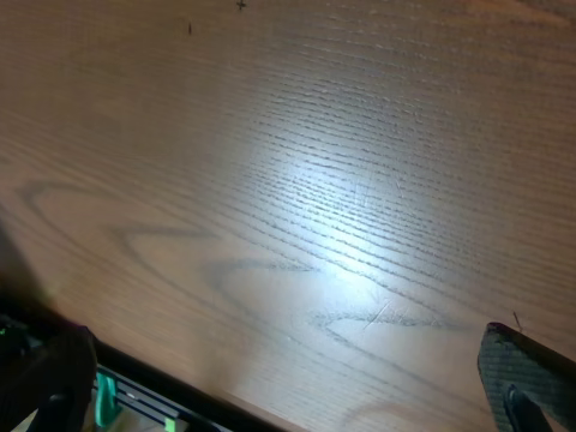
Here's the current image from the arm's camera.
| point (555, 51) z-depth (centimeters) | 18.0 |
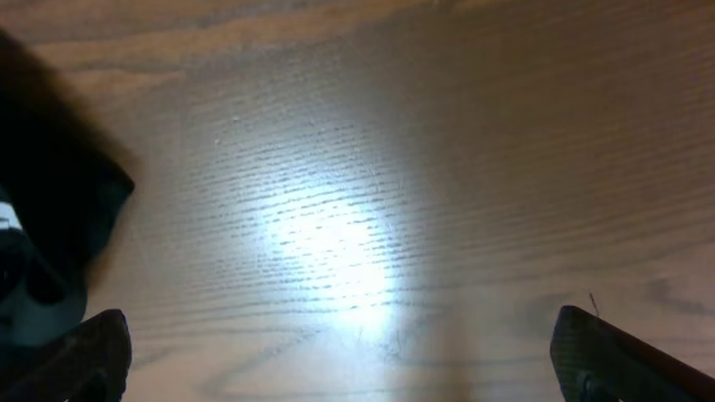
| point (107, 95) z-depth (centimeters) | 22.1 |
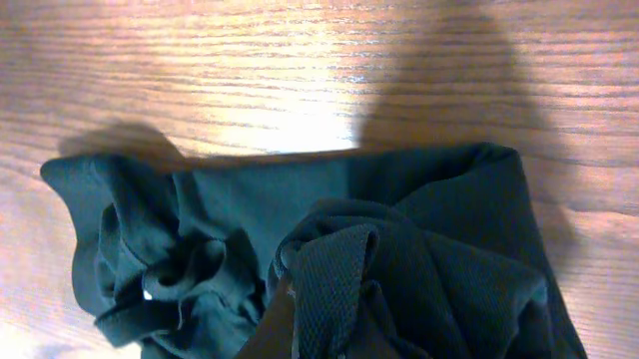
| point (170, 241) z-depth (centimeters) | 21.9 |
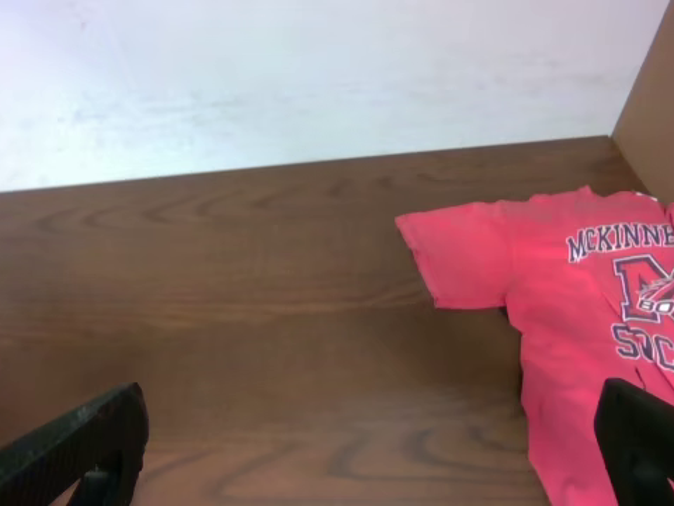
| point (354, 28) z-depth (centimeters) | 70.3 |
